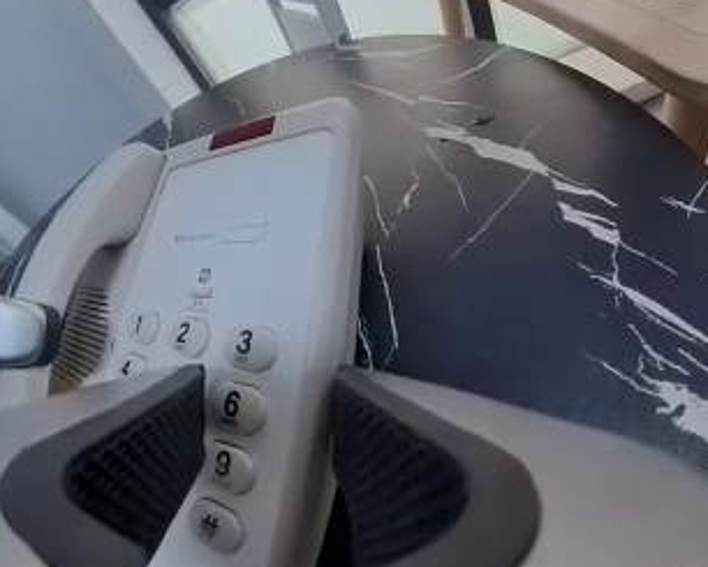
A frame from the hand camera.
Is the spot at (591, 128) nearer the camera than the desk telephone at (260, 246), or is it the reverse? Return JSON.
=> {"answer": "desk telephone at (260, 246)"}
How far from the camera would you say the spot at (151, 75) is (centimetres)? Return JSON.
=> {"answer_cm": 66.1}
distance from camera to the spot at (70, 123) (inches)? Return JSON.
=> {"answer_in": 26.6}
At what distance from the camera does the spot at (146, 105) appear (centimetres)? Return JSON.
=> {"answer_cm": 70.0}
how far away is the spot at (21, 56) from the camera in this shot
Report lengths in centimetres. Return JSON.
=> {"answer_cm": 49.8}
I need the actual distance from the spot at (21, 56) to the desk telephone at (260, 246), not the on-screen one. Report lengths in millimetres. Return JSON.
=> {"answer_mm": 1010}
